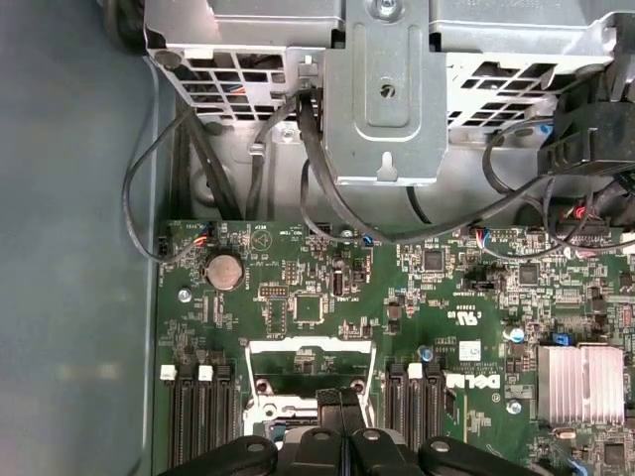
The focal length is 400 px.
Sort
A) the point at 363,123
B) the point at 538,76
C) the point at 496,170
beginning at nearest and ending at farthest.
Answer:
the point at 363,123 → the point at 538,76 → the point at 496,170

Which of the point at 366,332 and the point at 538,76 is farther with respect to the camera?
the point at 366,332

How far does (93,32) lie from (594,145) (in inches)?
8.49

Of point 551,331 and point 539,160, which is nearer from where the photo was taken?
point 539,160

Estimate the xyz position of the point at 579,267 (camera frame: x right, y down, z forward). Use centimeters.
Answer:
(16.1, 1.5, 23.7)

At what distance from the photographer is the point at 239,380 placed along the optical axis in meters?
0.229

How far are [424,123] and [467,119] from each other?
0.318ft

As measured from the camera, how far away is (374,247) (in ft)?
0.769

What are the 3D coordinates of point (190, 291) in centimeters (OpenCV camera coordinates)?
(-7.3, 2.9, 23.0)

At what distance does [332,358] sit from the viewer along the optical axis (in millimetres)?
231

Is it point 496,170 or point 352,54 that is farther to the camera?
point 496,170

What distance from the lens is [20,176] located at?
0.125 m

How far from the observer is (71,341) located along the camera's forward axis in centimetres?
15.1

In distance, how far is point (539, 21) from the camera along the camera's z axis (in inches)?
6.25

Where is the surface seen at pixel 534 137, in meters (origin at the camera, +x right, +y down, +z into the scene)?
(0.142, -0.068, 0.253)

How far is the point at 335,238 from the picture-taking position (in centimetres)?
23.1

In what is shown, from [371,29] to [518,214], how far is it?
15.8 cm

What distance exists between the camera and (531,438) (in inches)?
9.09

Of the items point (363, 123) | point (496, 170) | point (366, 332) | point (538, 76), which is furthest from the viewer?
point (496, 170)

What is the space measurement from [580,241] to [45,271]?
0.894 feet

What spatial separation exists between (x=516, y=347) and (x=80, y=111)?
252mm

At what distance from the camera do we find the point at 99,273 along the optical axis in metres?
0.172

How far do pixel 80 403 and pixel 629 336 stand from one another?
295mm
